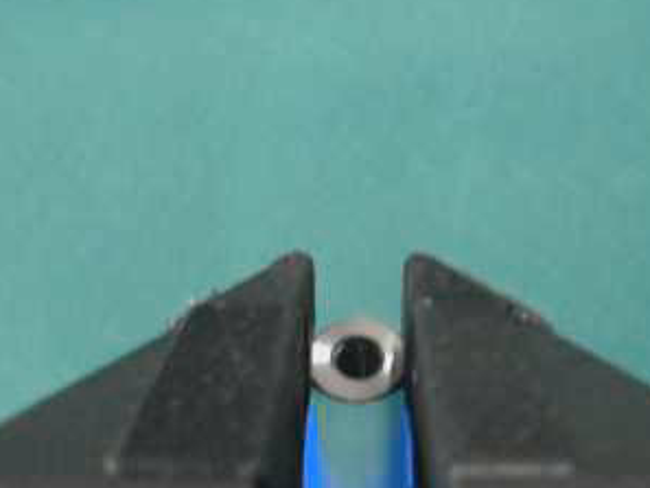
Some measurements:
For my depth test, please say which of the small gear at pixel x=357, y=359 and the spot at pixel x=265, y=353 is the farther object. the small gear at pixel x=357, y=359
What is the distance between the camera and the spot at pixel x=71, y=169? 11.5 in
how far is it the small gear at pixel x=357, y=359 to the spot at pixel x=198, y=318 1.0 in
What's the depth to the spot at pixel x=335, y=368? 5.6 in
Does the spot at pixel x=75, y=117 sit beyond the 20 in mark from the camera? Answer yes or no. no
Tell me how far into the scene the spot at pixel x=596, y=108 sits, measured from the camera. 11.7 in
